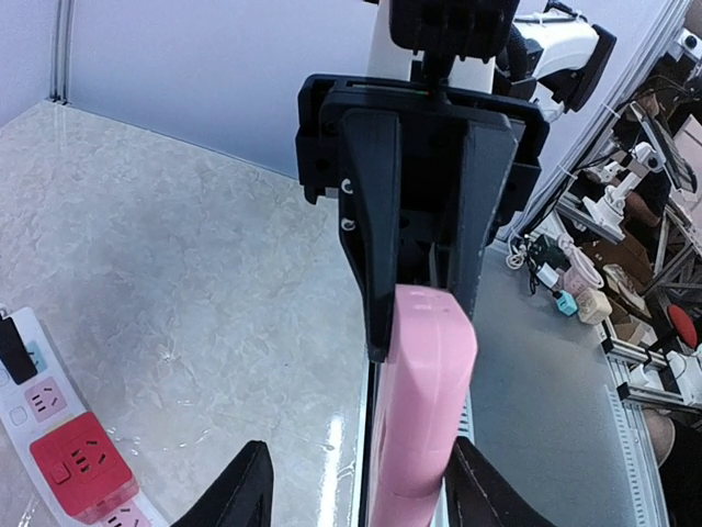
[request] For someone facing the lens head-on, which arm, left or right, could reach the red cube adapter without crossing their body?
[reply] Right.
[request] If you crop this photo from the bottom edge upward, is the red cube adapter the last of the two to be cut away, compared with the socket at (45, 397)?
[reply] No.
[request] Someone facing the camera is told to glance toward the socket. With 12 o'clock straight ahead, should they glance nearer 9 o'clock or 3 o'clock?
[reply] 3 o'clock.
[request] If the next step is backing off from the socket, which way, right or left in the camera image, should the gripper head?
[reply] Right.
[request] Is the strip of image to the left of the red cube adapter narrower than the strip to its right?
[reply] Yes.
